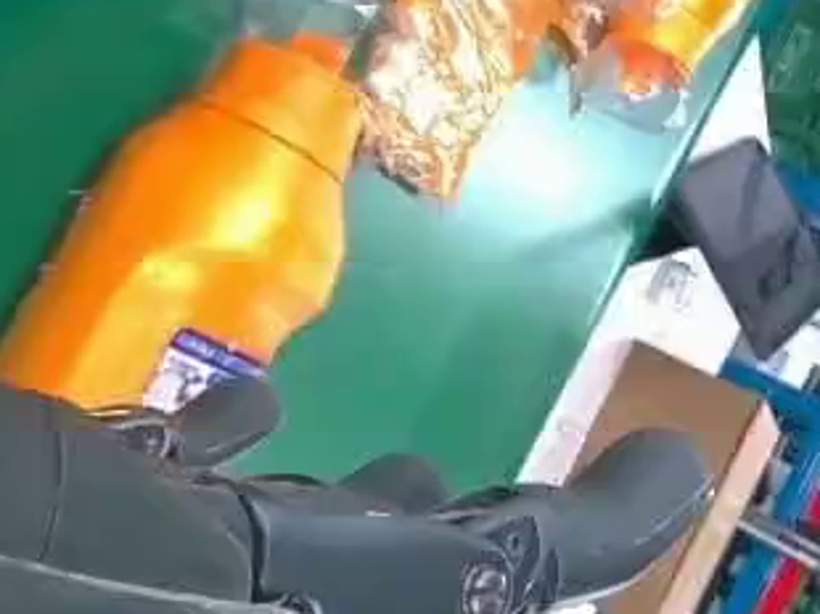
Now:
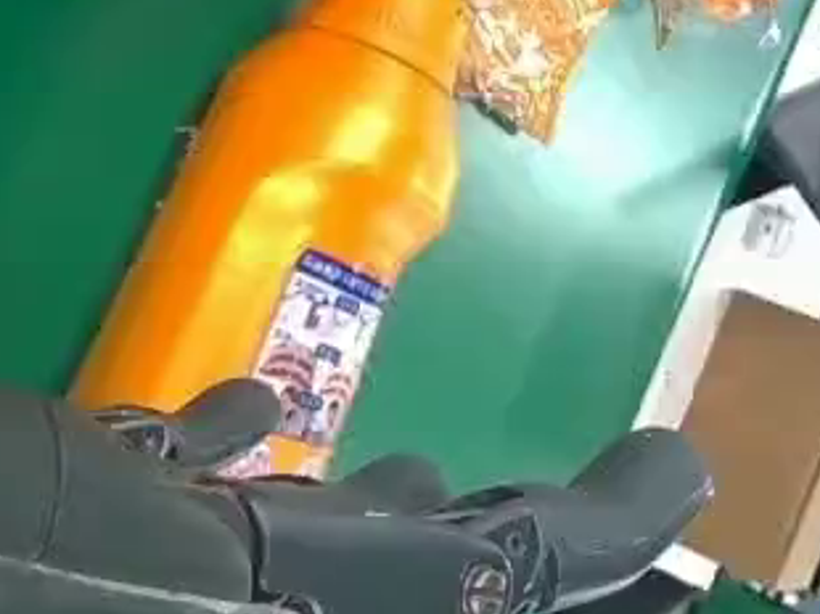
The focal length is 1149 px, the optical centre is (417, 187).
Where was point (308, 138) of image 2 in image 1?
[192, 219]
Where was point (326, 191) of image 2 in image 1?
[204, 274]
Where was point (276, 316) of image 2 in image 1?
[148, 387]
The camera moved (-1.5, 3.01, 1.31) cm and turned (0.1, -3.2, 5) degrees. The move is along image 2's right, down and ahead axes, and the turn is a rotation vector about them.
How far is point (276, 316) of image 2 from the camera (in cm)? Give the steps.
Match in image 1: (148, 387)
Lens distortion: small
Corrected for the turn = (148, 387) rotated by (-0.1, 3.2, -5) degrees = (233, 407)
Disparity in y = 407 - 316 = 91 px
Pixels from centre = 407 - 187 = 220 px
Depth = (focal length * move down - pixels from centre * move ahead) / disparity = (1149 * 3.01 - 220 * 1.31) / 91 = (3458.49 - 288.2) / 91 = 3170.29 / 91 = 34.8 cm
